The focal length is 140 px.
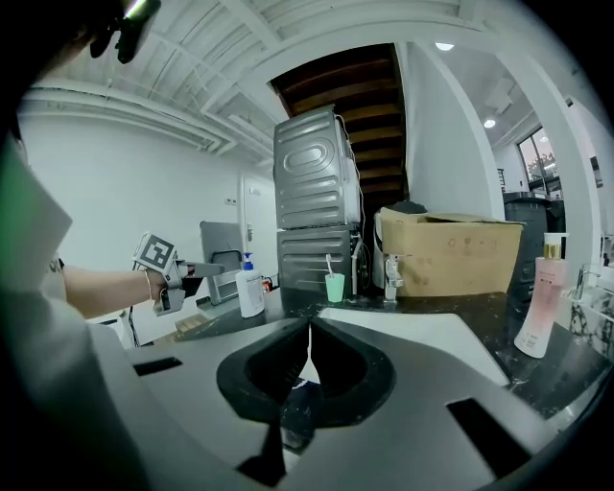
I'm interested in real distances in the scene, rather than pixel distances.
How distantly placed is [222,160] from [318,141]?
203.8cm

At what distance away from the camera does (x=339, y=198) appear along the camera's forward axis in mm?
799

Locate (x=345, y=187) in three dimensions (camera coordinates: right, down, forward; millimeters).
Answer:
(215, -348, 806)

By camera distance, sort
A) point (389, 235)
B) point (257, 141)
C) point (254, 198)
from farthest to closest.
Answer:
1. point (254, 198)
2. point (257, 141)
3. point (389, 235)

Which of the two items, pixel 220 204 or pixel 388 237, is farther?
pixel 220 204

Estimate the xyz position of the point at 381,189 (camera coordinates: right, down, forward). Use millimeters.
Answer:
(1143, -905, 2076)

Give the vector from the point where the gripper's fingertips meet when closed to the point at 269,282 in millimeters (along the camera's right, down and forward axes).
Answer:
(-373, 289, 1210)

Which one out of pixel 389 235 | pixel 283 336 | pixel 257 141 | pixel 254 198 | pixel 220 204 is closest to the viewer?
pixel 283 336

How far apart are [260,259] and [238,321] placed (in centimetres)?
252.1

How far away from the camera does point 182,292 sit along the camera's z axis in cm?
23.9

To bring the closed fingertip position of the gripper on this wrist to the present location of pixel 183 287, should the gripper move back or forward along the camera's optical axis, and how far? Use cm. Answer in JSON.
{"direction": "forward", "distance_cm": 15.7}

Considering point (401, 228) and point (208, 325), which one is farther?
point (401, 228)

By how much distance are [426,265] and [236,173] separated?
2852 millimetres

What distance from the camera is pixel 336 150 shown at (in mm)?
776

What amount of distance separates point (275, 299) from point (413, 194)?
2294 millimetres

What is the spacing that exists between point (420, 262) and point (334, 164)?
2.276 ft

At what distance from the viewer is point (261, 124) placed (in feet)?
5.543

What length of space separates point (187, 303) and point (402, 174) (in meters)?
3.418

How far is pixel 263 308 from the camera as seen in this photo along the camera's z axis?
0.455 m

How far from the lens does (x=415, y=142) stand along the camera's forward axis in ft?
4.260

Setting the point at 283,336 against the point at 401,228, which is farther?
the point at 401,228

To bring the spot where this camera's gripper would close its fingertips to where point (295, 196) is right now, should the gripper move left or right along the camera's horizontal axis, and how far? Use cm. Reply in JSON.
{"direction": "left", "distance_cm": 8.0}

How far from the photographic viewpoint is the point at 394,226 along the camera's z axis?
1.639ft

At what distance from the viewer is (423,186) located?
4.506 ft

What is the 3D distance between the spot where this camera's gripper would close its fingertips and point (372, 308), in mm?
423

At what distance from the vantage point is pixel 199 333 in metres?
0.299

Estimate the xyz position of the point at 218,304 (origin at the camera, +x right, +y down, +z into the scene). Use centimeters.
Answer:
(-121.8, 78.0, 167.4)
